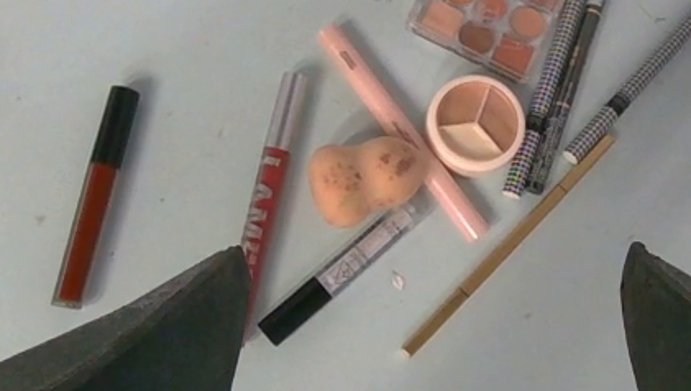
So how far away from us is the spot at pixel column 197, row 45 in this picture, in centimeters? Around 36.5 centimeters.
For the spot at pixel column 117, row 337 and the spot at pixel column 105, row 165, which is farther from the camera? The spot at pixel column 105, row 165.
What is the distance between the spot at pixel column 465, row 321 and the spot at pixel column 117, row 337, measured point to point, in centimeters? Around 26.0 centimeters.
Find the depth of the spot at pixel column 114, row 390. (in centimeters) Around 9.2 centimeters.
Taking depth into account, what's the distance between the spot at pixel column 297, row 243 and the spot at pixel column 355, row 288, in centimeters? Around 3.5 centimeters.
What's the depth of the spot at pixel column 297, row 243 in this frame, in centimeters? Around 34.6 centimeters.
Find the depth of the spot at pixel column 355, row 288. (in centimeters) Around 34.3 centimeters.
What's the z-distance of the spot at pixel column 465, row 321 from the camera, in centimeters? Around 34.0 centimeters.
